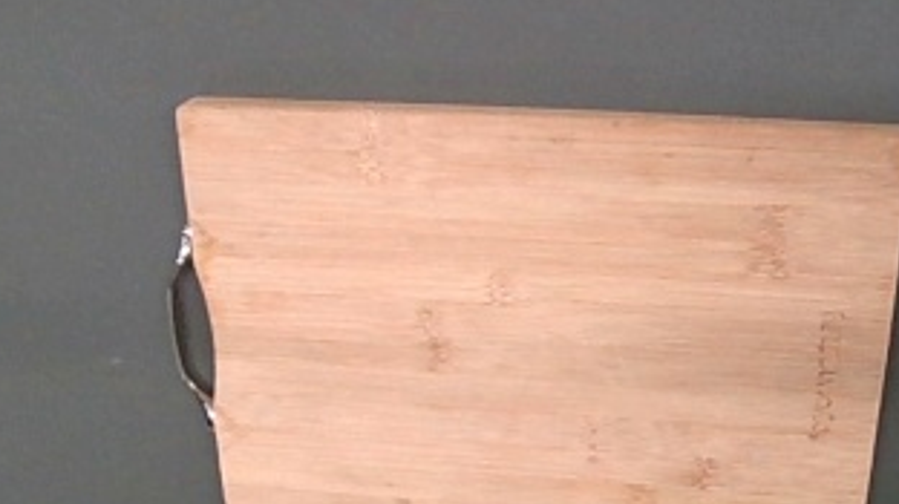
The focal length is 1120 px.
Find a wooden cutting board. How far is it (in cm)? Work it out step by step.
Pixel: (537, 338)
Endpoints: (210, 316), (883, 358)
Span in pixels = sqrt((883 - 210)^2 + (358 - 316)^2) = 674 px
Real span ≈ 32.4 cm
Distance from the camera = focal length * real span / span in pixels = 1120 * 32.4 / 674 = 53.8 cm
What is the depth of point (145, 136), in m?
0.53
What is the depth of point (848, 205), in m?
0.49
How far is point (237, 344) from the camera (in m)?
0.56
